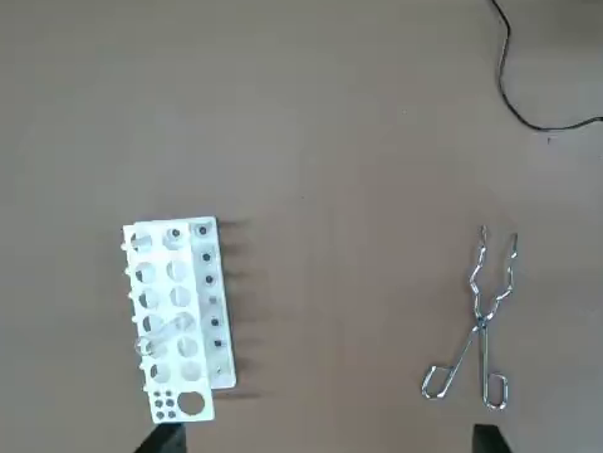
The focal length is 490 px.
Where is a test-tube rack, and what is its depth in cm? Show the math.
Location: (176, 321)
Opposite edges: (168, 220), (193, 420)
Span in pixels = sqrt((193 - 168)^2 + (420 - 220)^2) = 202 px
Actual span ≈ 22.2 cm
Depth = focal length * actual span / span in pixels = 490 * 22.2 / 202 = 53.9 cm
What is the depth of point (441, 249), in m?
0.60
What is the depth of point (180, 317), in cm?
52.2
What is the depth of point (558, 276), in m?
0.60
